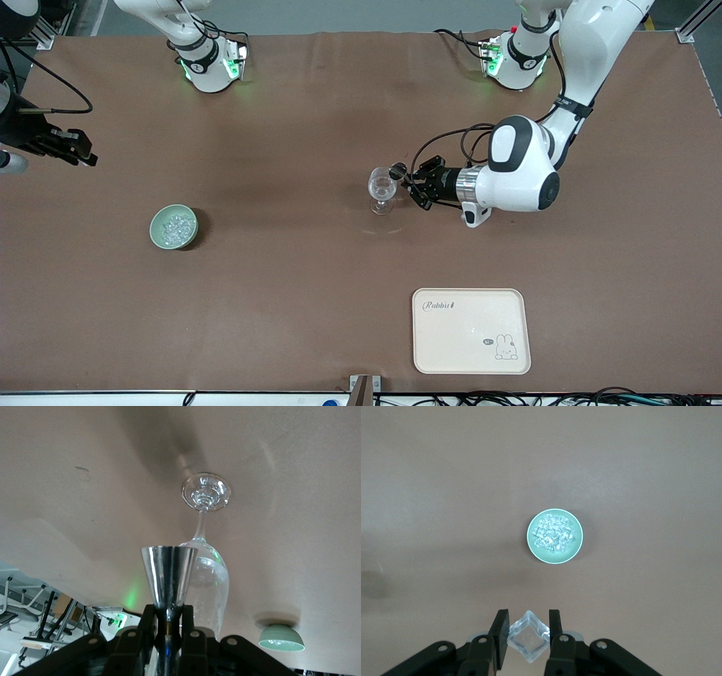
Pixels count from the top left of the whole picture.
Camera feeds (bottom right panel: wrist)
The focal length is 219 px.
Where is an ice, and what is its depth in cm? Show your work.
Pixel: (528, 635)
Edges: (514, 623), (543, 651)
Apparent size = √((543 - 514)² + (651 - 623)²) = 40 px
True size ≈ 3.5 cm
Depth = focal length · true size / apparent size = 219 · 3.5 / 40 = 19.2 cm
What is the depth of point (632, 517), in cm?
56.3
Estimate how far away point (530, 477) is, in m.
0.559
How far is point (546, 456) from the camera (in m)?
0.550
